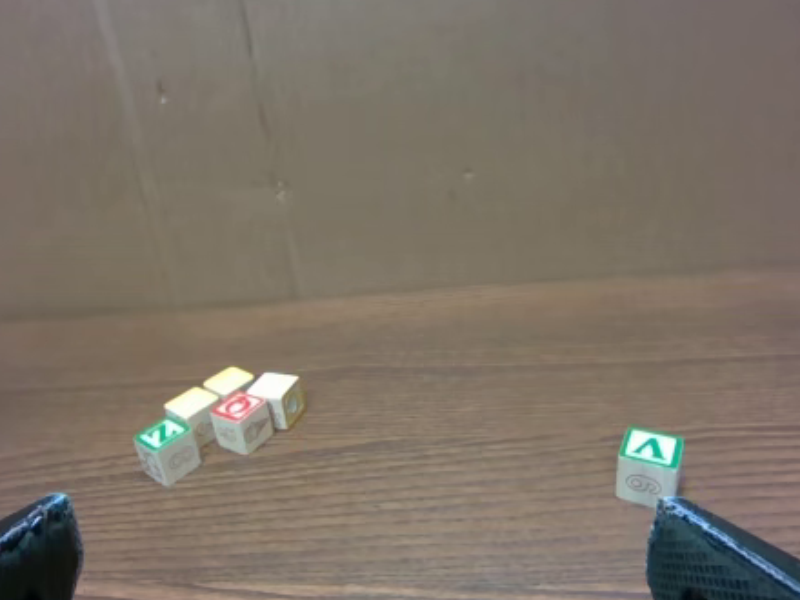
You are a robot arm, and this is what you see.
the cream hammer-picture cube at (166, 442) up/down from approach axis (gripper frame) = Down: 17 cm.
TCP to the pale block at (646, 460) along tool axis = 18 cm.
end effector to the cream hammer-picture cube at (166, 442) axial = 25 cm.
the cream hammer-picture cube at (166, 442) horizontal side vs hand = Left.
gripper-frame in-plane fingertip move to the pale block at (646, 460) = Right: 15 cm; down: 13 cm.
